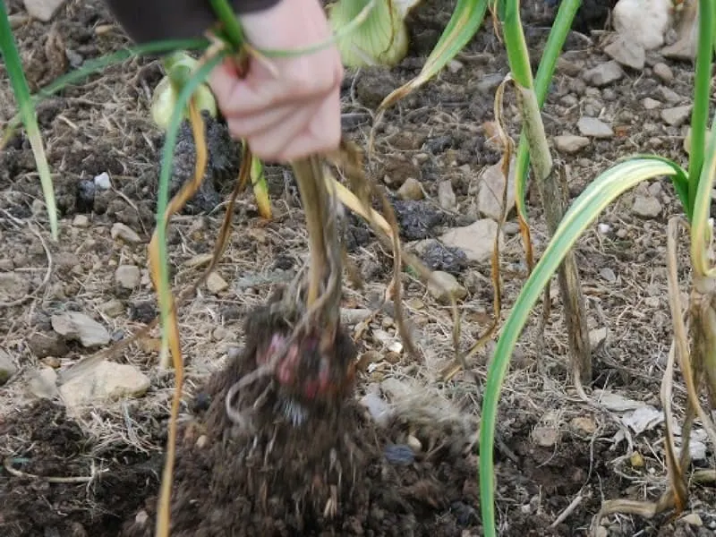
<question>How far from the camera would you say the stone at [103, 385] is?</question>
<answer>40.2 in</answer>
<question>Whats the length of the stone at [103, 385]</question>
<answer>2.3 in</answer>
